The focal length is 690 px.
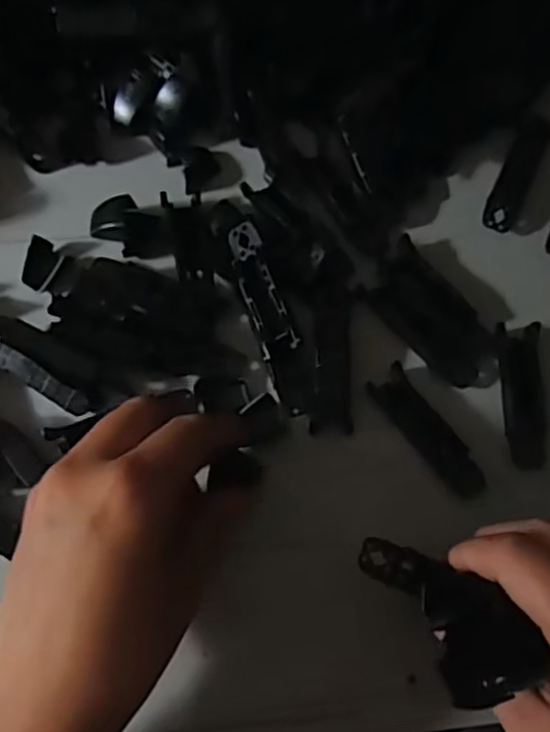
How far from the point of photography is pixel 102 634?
0.198 meters

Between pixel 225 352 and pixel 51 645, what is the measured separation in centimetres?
15.2

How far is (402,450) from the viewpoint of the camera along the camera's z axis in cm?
30.2

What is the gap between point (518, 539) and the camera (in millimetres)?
232

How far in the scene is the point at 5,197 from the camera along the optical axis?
0.341 m

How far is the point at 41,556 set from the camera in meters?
0.208

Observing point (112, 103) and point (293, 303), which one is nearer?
point (293, 303)

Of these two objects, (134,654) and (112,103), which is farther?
(112,103)

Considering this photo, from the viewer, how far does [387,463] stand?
301 millimetres

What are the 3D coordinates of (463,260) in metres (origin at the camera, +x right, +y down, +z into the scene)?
(0.088, -0.048, 0.339)

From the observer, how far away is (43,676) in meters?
0.193

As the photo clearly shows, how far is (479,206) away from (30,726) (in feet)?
0.962

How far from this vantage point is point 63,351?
29.5 cm

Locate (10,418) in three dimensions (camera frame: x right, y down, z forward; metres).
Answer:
(-0.113, 0.023, 0.291)

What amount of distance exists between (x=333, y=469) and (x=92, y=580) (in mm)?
130

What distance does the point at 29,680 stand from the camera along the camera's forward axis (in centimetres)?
19.3

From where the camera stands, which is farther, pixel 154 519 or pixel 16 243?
pixel 16 243

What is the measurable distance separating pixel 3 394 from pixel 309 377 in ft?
0.431

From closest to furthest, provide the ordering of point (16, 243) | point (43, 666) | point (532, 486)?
point (43, 666), point (532, 486), point (16, 243)

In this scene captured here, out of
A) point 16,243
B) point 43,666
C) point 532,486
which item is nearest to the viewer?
point 43,666

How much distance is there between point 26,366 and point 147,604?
0.130m

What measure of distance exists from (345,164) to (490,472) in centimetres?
15.8

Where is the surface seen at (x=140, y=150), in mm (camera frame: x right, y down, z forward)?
(-66, -103, 354)
